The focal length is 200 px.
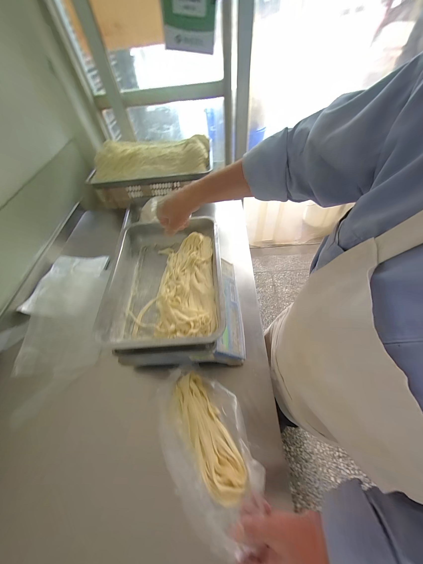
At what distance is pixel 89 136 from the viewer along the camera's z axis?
1085 mm

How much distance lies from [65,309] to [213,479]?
0.617 metres

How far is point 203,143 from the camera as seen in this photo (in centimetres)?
90.1

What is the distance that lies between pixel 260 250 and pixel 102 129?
4.607 feet

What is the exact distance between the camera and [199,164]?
0.860 meters

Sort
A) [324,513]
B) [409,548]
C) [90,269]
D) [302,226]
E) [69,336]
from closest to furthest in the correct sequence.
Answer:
[409,548]
[324,513]
[69,336]
[90,269]
[302,226]

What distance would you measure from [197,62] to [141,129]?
531mm

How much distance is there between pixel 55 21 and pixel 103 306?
1.292m

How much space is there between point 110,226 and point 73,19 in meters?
0.840

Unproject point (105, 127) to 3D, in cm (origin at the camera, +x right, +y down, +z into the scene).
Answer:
(-60.0, -87.1, 110.7)

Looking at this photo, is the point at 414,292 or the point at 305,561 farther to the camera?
the point at 305,561

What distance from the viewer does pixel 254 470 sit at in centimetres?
30.7

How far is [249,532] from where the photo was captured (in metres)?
0.254

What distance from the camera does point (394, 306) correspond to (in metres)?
0.161

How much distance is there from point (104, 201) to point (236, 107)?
0.861m

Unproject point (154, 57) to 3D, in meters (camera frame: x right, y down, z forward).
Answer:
(-0.216, -0.854, 0.744)

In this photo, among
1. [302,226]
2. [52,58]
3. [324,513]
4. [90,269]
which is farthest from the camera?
[302,226]

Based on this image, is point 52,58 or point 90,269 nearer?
point 90,269

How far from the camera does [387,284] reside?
169mm

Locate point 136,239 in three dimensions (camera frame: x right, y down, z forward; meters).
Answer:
(-0.232, -0.131, 0.608)

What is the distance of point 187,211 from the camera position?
0.370m

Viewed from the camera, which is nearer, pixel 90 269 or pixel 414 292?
pixel 414 292

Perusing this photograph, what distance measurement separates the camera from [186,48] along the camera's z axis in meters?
0.776
